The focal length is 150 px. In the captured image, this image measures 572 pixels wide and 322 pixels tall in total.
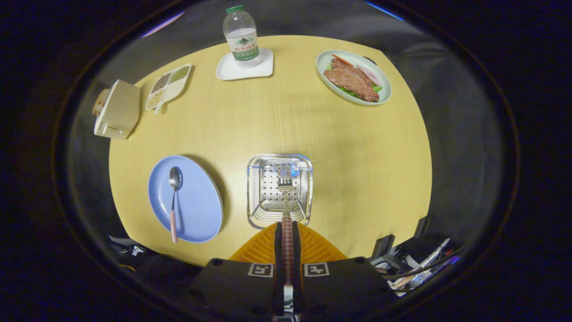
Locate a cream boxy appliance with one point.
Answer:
[117,109]

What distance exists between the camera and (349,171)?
0.27 metres

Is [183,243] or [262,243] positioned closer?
[262,243]

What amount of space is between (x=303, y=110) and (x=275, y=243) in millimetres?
267

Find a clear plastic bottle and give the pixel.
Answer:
[241,36]

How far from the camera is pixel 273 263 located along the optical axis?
65mm

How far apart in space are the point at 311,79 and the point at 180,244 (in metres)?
0.57

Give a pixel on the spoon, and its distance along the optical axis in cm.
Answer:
(174, 197), 24.4 cm

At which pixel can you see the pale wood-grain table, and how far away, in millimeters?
[348, 147], 274 millimeters

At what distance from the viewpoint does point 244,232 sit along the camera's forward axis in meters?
0.26

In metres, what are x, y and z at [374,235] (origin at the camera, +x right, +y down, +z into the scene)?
(0.204, 0.188, 0.270)

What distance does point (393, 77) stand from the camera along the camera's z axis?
0.29 metres

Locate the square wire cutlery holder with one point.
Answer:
[255, 179]

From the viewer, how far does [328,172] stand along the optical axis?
0.883ft

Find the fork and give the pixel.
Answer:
[285, 185]

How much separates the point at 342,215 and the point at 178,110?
466 millimetres

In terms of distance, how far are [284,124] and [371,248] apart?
391mm

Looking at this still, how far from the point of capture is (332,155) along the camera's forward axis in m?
0.27

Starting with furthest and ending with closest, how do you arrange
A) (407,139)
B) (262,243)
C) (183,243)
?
(407,139)
(183,243)
(262,243)

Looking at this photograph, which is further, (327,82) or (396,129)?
(396,129)

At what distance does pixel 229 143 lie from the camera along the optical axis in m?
0.26

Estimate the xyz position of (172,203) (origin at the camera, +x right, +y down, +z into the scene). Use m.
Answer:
(-0.259, 0.094, 0.239)

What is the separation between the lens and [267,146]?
268 millimetres
